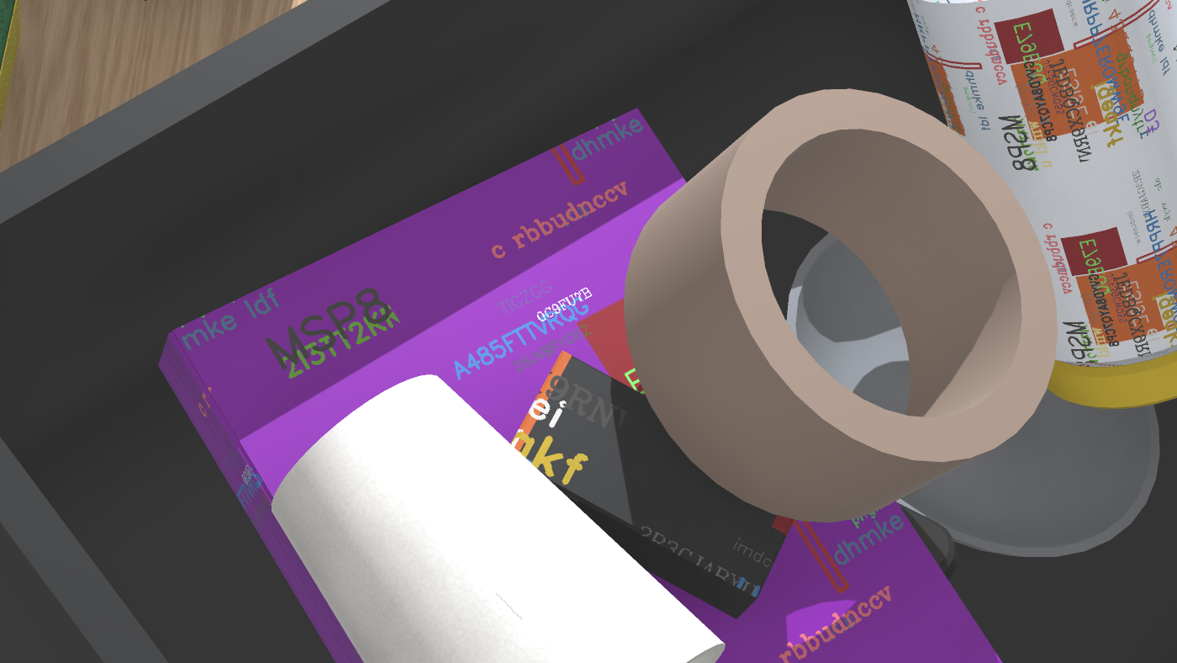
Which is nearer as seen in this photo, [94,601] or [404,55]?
[94,601]

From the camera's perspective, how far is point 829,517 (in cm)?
53.8

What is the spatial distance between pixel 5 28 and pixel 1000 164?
0.30m

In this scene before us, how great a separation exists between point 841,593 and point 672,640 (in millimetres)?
105

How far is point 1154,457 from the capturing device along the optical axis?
0.65 meters

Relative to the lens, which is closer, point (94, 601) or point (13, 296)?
point (94, 601)

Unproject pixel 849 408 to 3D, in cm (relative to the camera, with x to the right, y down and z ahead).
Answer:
(6.1, 1.8, 49.8)

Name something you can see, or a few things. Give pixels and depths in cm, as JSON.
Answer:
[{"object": "box", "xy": [647, 488], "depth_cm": 53.4}]

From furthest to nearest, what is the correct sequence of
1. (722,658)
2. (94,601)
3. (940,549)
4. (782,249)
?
1. (782,249)
2. (940,549)
3. (722,658)
4. (94,601)

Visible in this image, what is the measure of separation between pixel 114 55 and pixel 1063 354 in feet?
1.02

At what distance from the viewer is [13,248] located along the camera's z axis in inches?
19.31

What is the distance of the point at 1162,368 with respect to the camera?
619 millimetres

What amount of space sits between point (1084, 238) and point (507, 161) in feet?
0.65

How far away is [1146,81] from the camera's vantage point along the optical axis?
0.58m

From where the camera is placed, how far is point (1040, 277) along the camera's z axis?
0.54m

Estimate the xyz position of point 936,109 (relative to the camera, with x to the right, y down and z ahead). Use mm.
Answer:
(122, -77, 750)

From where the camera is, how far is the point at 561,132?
71.1cm

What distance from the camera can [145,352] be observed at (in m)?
0.61
